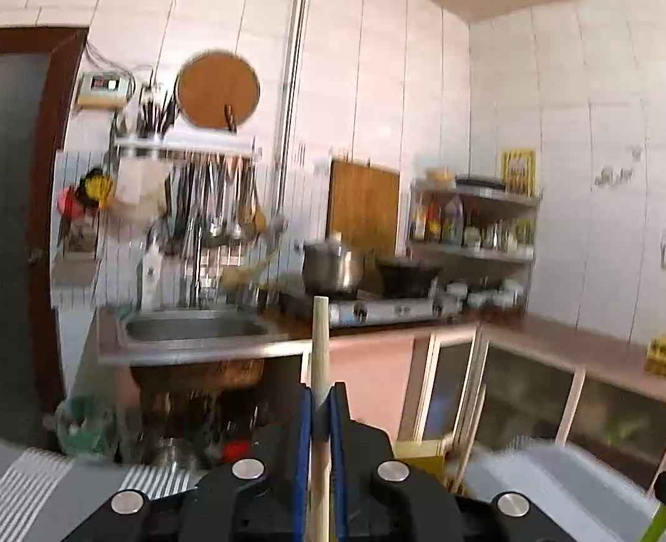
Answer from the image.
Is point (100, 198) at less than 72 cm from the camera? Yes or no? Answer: No
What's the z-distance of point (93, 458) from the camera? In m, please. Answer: 0.952
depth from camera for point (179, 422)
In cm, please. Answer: 137.6
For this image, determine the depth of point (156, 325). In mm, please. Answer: 1172
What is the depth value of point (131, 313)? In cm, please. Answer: 126.6
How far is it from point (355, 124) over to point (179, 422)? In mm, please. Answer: 1609
